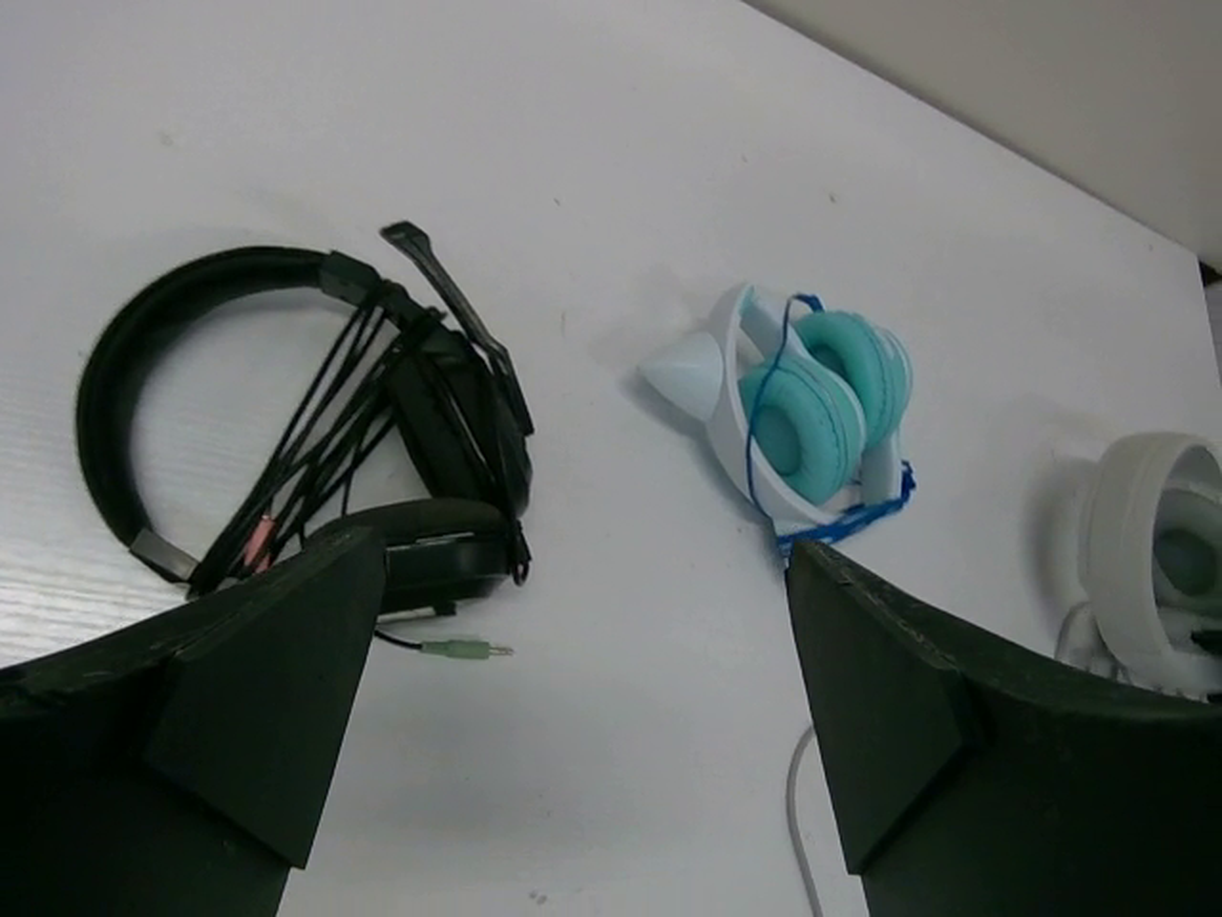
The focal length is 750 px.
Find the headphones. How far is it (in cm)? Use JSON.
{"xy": [443, 383], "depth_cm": 31.9}
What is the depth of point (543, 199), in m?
0.446
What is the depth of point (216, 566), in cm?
28.7
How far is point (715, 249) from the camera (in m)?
0.499
